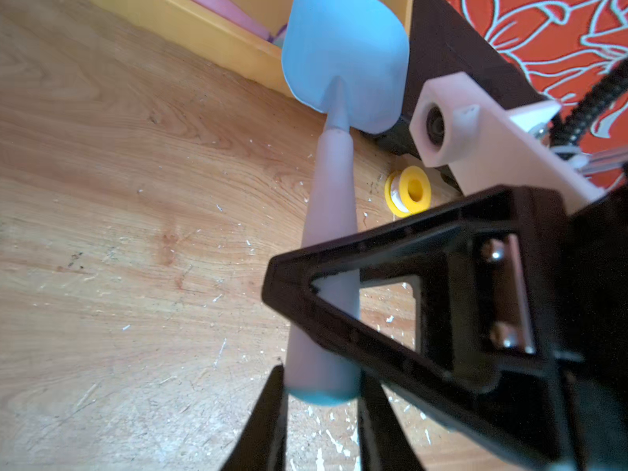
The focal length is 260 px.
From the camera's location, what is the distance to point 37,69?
0.634 ft

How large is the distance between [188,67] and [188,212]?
4.90 inches

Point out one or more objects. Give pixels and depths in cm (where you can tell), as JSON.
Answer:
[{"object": "pale pink handle", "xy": [331, 228]}, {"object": "yellow tape roll", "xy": [408, 191], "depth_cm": 33.9}]

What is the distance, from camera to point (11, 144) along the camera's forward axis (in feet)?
0.607

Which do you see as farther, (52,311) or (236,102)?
(236,102)

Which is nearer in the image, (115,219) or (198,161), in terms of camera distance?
(115,219)

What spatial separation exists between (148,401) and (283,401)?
19.3 cm

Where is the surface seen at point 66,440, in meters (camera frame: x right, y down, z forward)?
(-0.170, 0.131, 0.189)

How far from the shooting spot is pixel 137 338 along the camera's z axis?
0.689 feet

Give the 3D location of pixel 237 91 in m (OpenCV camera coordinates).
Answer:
(-0.075, -0.133, 0.258)

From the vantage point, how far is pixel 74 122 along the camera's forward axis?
0.658ft

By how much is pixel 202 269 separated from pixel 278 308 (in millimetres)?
161

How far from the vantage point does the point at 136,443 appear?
206 mm

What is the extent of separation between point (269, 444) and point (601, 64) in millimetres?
724

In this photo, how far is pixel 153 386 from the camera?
0.213 meters

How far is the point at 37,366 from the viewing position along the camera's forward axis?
0.185m

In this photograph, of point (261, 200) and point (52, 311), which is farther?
point (261, 200)

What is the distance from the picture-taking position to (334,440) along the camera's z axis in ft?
0.914
